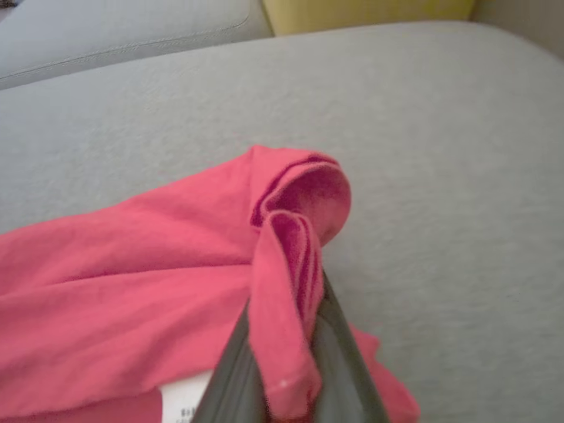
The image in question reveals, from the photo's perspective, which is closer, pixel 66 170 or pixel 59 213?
pixel 59 213

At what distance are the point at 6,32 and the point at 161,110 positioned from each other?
566 mm

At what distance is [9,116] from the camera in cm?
27.8

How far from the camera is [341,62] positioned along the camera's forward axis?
26.1 centimetres

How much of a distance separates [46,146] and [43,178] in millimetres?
41

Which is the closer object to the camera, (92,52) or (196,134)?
(196,134)

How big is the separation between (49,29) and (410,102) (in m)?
0.62

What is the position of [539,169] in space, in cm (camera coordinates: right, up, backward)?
(14.9, 2.5, -16.2)

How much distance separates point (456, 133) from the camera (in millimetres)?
186

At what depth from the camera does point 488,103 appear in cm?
20.4

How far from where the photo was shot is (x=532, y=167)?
0.16 m

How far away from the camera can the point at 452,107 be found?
20.4cm

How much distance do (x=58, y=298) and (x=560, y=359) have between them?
0.691 feet

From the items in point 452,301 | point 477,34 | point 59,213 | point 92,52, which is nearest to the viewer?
point 452,301

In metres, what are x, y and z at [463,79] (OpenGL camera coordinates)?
(0.142, 0.103, -0.227)

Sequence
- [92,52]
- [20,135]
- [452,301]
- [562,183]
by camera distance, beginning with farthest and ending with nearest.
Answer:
1. [92,52]
2. [20,135]
3. [562,183]
4. [452,301]

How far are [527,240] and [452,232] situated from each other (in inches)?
1.40

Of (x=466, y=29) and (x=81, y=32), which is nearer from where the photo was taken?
(x=466, y=29)

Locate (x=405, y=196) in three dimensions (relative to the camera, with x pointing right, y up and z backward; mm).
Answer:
(68, 8, -158)

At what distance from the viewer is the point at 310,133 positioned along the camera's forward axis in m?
0.20

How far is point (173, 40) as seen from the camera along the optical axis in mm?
468

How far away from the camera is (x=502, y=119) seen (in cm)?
19.2

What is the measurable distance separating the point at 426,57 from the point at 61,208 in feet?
0.99
